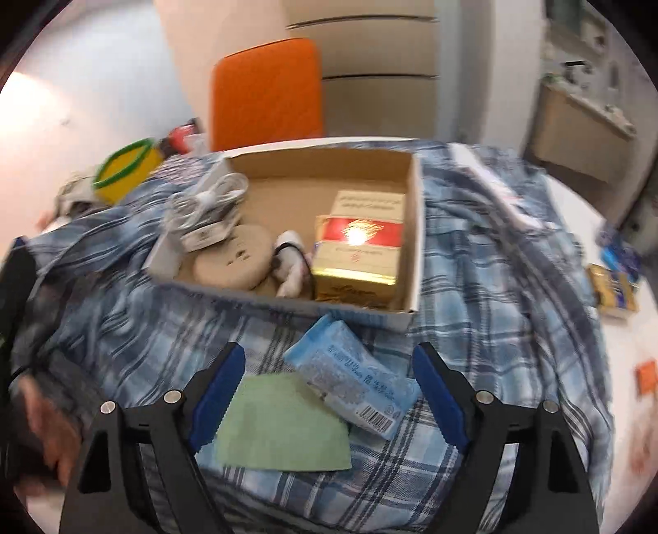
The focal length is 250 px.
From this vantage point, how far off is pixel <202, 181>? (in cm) about 26.0 centimeters
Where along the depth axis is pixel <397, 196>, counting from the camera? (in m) about 0.190 meters
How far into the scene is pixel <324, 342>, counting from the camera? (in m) about 0.148 meters
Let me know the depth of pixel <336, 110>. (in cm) about 84.3 centimeters
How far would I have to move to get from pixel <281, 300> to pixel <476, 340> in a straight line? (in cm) about 13.8 centimeters
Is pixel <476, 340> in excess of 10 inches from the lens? no
